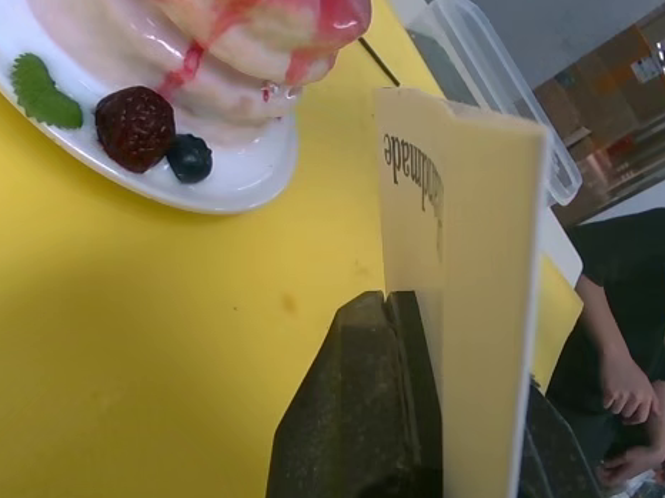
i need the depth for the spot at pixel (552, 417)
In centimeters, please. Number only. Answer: 6.4
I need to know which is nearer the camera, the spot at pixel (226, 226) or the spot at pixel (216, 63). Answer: spot at pixel (216, 63)
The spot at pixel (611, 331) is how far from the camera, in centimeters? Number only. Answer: 95.4
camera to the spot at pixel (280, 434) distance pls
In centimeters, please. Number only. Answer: 6.3
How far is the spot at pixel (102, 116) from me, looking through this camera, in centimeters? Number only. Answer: 13.9
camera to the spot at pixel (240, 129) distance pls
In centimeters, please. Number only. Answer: 17.7
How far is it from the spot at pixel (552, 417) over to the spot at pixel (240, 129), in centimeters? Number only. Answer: 13.8
